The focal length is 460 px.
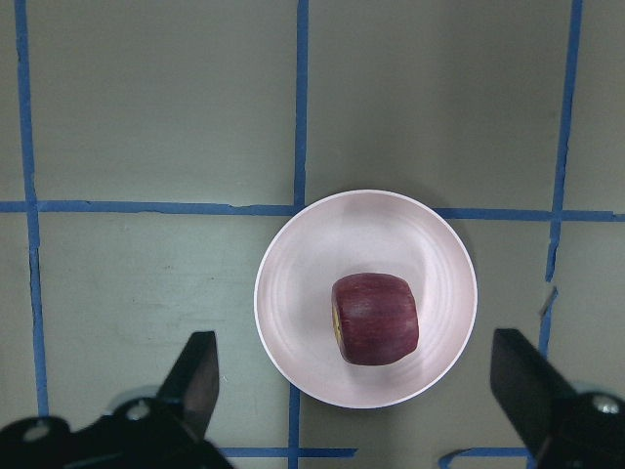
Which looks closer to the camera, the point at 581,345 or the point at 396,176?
the point at 396,176

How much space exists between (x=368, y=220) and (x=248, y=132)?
134mm

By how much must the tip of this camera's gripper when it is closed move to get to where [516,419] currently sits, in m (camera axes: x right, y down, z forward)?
(0.043, 0.014, -0.032)

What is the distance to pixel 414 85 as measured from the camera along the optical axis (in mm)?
407

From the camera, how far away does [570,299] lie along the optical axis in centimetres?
43.9

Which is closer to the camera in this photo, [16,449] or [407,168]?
[16,449]

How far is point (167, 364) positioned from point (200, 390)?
339 millimetres

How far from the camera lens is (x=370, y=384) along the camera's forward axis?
428 millimetres

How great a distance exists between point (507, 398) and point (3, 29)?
1.545 ft

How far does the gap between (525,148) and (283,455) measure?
375mm

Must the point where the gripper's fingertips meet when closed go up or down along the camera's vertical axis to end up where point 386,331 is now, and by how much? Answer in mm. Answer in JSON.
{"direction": "down", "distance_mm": 37}

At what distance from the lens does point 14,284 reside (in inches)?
16.51

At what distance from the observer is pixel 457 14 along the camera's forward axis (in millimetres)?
400

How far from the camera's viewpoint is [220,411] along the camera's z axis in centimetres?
44.3

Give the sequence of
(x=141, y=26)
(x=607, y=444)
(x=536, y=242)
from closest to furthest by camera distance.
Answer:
(x=607, y=444) → (x=141, y=26) → (x=536, y=242)

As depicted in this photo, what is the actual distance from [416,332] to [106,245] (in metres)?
0.28

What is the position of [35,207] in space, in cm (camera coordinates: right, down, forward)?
(-25.7, -2.2, 41.1)

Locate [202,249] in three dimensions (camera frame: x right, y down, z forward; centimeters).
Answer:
(-10.8, 1.6, 42.1)

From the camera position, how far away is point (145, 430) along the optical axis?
94 mm

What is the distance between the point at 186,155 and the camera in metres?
0.41

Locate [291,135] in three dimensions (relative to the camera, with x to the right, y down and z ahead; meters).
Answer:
(-0.026, -0.087, 0.410)

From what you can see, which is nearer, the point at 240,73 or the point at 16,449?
the point at 16,449

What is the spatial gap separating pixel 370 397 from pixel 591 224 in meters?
0.26

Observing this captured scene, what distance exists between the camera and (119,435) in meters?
0.09

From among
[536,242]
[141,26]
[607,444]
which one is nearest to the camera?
[607,444]

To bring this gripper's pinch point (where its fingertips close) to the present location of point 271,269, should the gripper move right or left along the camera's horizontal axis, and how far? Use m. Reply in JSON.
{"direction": "left", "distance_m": 0.055}

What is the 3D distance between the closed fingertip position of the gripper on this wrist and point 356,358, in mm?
209
